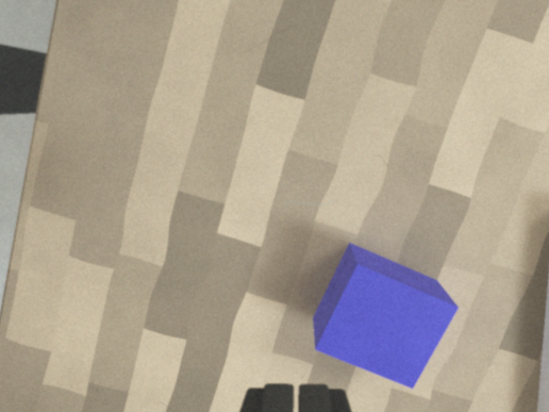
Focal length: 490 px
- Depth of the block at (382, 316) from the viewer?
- I'd estimate 0.195 m.
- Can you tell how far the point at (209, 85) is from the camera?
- That's 0.211 m.
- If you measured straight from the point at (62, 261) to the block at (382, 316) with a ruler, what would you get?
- Close to 0.148 m.
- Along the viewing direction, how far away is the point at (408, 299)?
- 0.193 m or so.
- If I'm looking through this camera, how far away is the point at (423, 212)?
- 0.218 m.
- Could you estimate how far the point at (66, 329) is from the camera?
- Close to 0.237 m.
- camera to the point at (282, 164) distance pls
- Approximately 0.216 m.
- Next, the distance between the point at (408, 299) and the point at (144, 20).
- ~0.157 m
